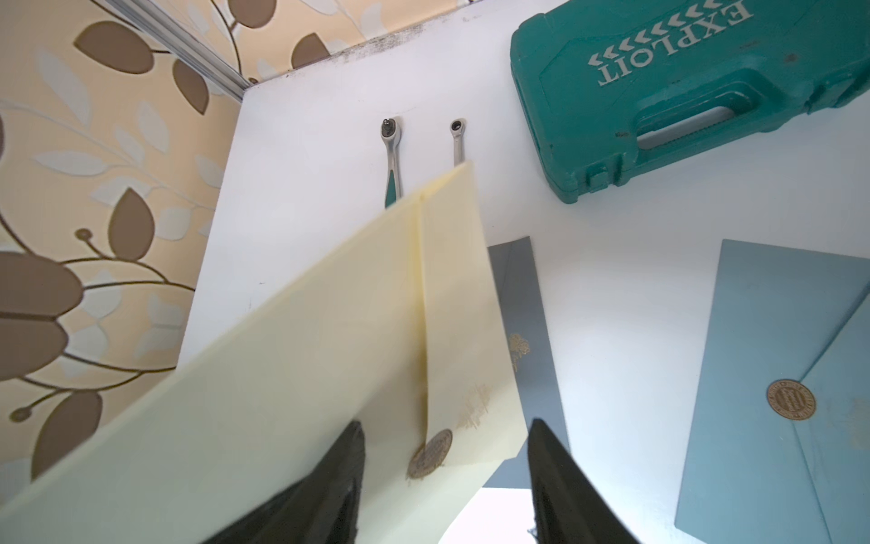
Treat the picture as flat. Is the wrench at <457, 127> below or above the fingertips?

Above

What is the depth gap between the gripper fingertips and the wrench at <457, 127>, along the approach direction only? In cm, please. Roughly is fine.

37 centimetres

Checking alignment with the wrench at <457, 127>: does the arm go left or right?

Right

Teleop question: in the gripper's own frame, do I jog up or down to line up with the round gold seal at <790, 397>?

Down

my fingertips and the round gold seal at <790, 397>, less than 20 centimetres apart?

Nope

